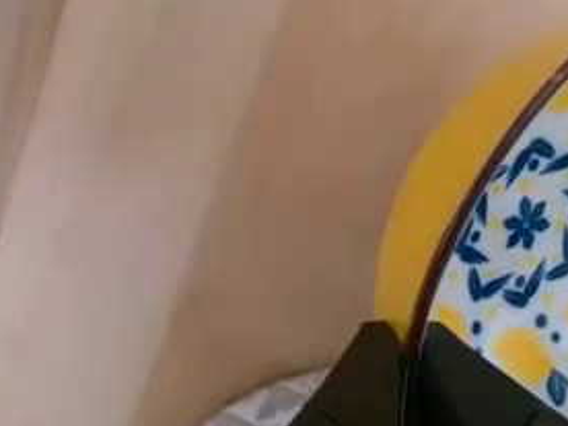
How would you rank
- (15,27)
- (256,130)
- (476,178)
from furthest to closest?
(256,130) → (15,27) → (476,178)

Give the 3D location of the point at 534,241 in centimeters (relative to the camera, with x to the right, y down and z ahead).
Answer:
(6.0, 0.7, 15.6)

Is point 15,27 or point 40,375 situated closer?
point 15,27

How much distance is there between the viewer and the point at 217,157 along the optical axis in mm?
172

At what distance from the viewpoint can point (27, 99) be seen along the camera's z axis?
156mm

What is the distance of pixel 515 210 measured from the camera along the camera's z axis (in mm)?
150

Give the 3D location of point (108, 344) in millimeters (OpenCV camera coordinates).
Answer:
(-46, 35, 180)

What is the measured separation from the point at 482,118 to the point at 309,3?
7.5cm

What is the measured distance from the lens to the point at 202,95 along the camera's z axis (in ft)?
0.55

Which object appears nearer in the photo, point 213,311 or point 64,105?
point 64,105

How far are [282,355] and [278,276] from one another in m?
0.03

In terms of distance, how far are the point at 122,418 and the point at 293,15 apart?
0.12 meters

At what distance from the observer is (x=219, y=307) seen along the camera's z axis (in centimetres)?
18.6

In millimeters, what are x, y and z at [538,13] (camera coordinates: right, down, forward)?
(72, -56, 184)

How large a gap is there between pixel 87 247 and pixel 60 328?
0.02 meters

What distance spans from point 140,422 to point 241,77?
101 millimetres

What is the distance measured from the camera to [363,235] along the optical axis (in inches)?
7.52

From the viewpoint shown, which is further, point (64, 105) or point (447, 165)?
point (64, 105)

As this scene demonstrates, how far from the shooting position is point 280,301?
0.625ft

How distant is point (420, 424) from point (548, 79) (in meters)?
0.05

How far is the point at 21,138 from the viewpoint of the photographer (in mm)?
159

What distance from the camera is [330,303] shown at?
0.640 ft

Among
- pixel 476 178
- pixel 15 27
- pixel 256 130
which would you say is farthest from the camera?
pixel 256 130
